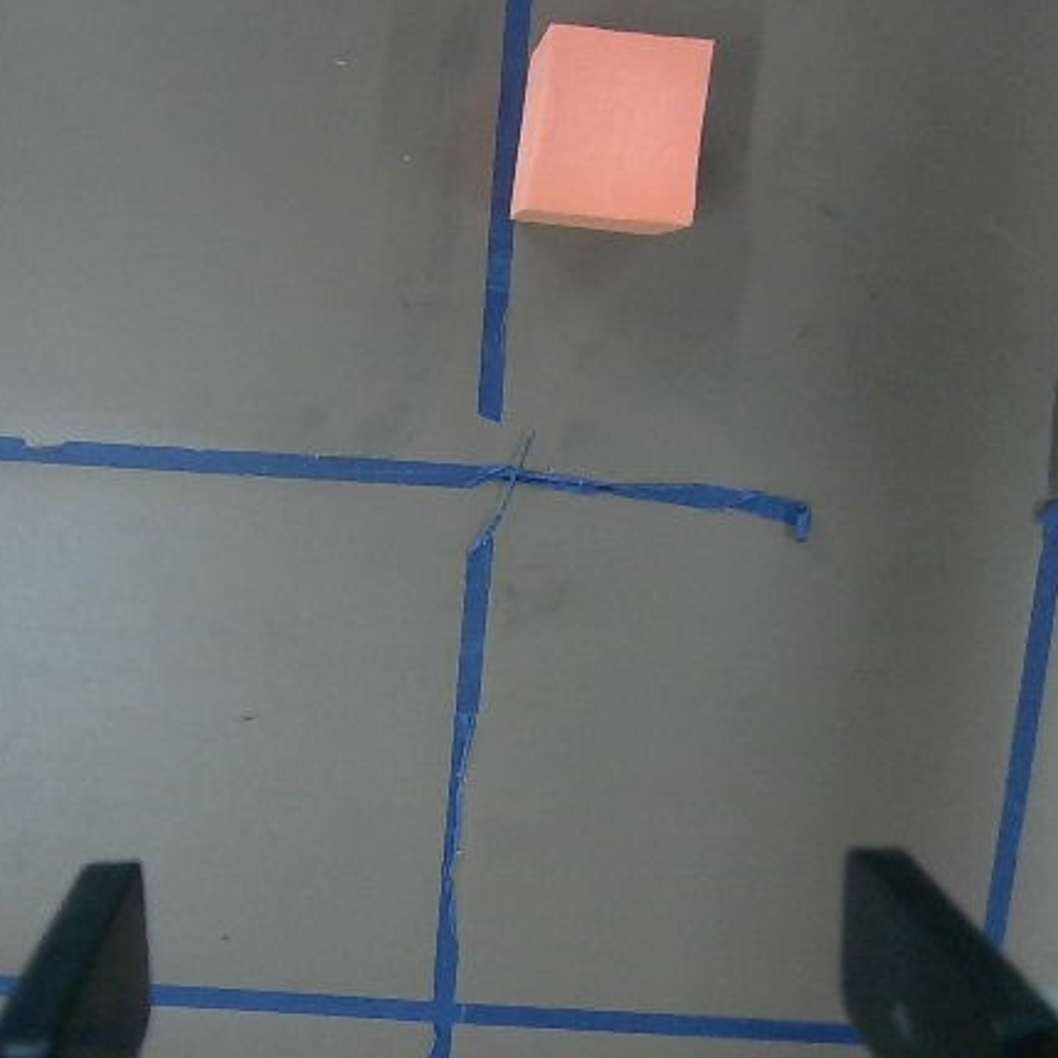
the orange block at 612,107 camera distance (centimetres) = 39.5
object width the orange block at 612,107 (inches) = 2.4
